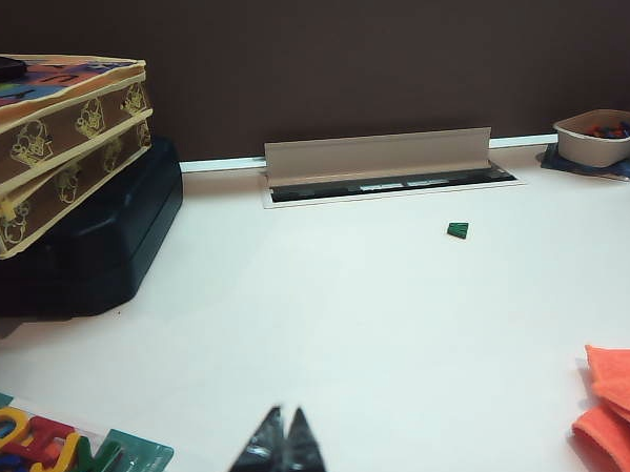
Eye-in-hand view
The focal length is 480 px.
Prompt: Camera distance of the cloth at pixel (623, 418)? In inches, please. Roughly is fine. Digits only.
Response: 13

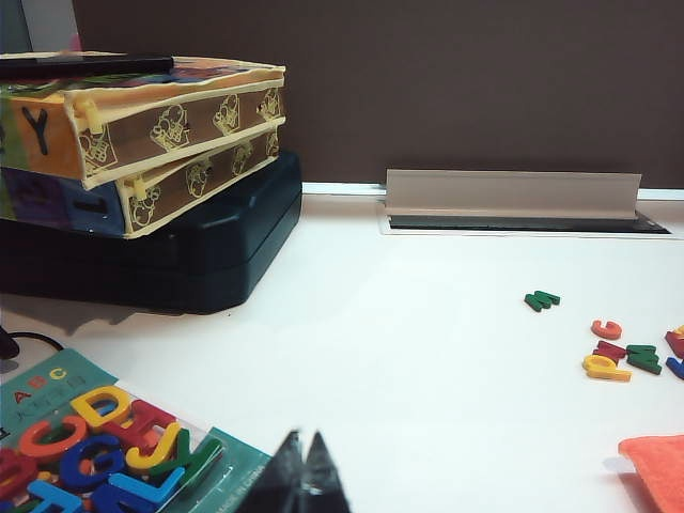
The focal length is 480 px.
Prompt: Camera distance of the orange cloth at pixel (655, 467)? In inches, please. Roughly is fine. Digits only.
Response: 11

